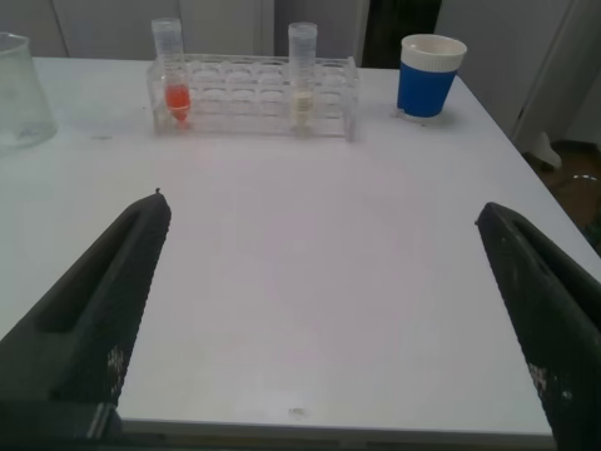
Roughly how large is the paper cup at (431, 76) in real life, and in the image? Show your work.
Real size ≈ 10.0 cm
Endpoints: (428, 117), (435, 36)
Size in the image = √((435 - 428)² + (117 - 36)²) = 81 px
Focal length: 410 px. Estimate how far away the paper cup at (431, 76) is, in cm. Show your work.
Depth = focal length · real size / size in the image = 410 · 10.0 / 81 = 50.6 cm
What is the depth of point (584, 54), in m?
1.518
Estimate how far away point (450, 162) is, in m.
0.456
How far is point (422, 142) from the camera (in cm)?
48.9
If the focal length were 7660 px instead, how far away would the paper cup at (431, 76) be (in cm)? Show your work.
Depth = focal length · real size / size in the image = 7660 · 10.0 / 81 = 945.7 cm
